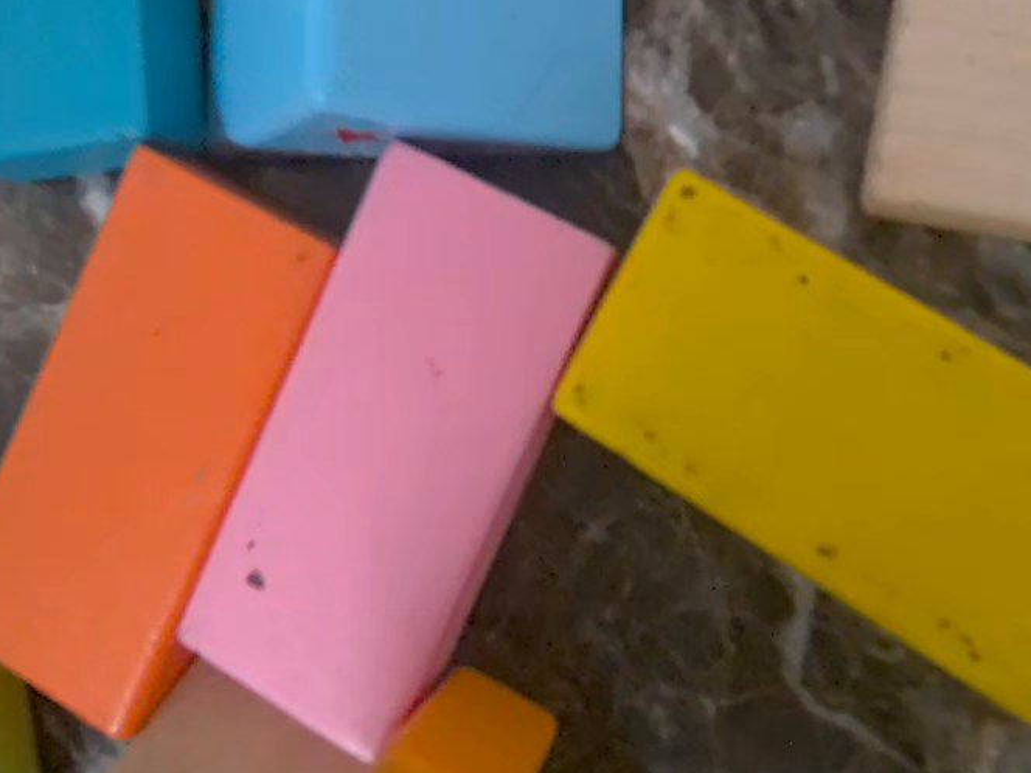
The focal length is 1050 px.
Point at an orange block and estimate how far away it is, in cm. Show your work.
Location: (197, 283)
Edge pixels: (40, 690), (246, 198)
Size in pixels = √((246 − 40)² + (690 − 198)²) = 533 px
Actual size ≈ 6.0 cm
Distance from the camera = focal length × actual size ÷ size in pixels = 1050 × 6.0 ÷ 533 = 11.8 cm
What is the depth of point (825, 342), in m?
0.109
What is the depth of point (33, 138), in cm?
12.9
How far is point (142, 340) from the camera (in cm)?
12.5
